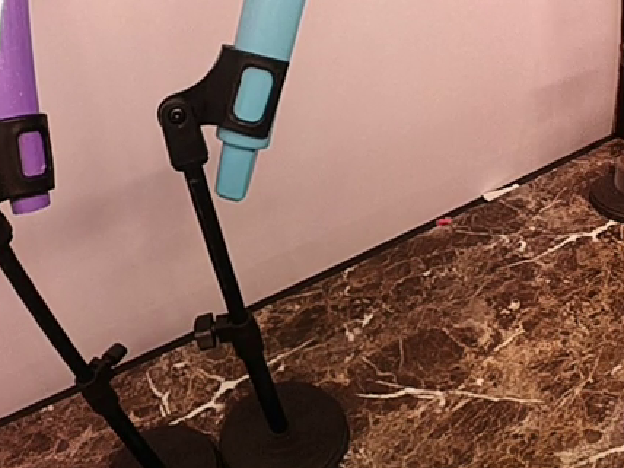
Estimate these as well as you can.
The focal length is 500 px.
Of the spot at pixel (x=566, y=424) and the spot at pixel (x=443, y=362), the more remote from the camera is the spot at pixel (x=443, y=362).
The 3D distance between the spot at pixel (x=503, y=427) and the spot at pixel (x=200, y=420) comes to 0.28 m.
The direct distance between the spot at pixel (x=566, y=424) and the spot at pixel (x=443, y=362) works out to 0.13 m.
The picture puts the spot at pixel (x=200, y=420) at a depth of 0.45 m.
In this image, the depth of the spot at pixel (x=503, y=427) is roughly 0.38 m.
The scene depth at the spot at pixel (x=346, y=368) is 0.47 m.
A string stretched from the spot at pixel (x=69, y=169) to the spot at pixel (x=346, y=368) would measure 0.33 m.
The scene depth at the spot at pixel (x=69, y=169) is 0.43 m.
